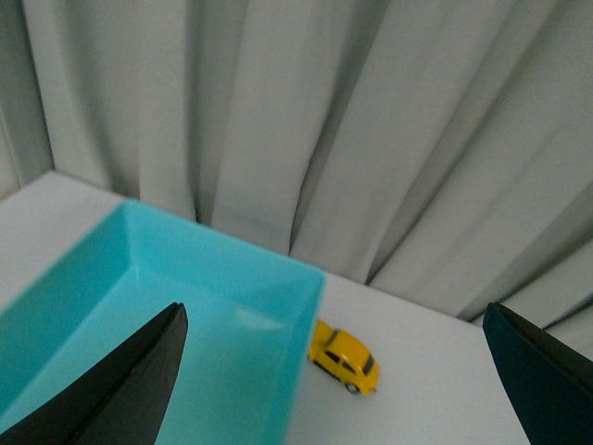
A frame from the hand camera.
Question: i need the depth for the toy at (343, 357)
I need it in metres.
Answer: Maybe 0.407m.

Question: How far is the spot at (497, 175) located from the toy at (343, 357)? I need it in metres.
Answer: About 0.250m apart.

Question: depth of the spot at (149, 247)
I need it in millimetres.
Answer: Roughly 441mm from the viewpoint.

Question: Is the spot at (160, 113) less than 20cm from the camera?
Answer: No.

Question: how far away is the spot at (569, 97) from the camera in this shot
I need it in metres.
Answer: Around 0.311m.

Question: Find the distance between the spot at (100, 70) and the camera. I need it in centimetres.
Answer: Close to 43.6cm.

